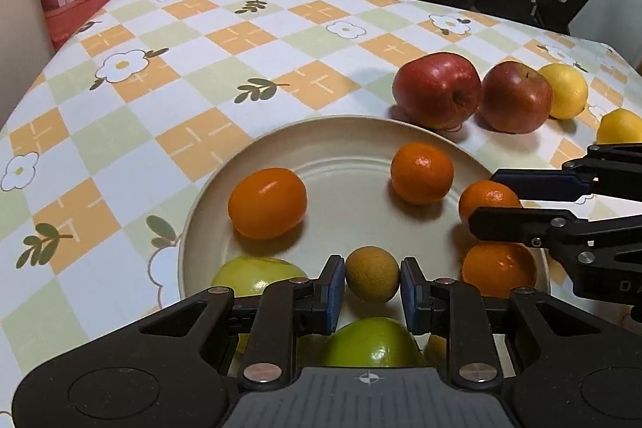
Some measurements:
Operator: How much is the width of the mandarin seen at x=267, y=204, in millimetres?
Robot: 42 millimetres
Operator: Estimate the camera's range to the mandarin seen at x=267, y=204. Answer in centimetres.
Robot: 17.5 centimetres
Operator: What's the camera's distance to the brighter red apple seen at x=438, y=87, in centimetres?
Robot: 24.7 centimetres
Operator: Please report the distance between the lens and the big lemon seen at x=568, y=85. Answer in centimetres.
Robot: 30.9 centimetres
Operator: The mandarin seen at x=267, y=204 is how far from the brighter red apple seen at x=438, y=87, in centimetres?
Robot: 14.3 centimetres
